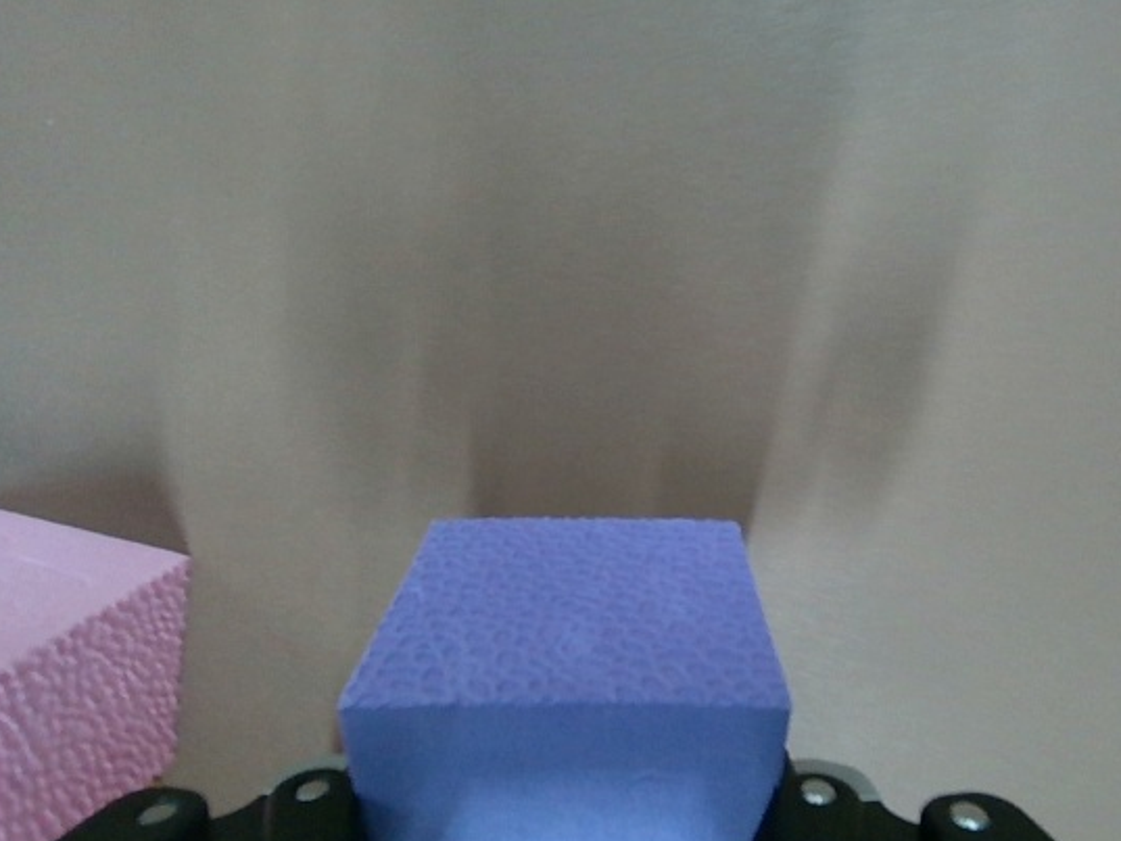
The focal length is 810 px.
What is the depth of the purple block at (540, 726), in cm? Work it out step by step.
Actual size ~ 5.8 cm
Edge pixels: (343, 726), (785, 726)
Apparent size = 785 - 343 = 442 px
Depth = focal length * actual size / apparent size = 810 * 5.8 / 442 = 10.6 cm
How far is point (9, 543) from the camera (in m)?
0.19
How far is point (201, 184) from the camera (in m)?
0.18
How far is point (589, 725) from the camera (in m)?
0.11
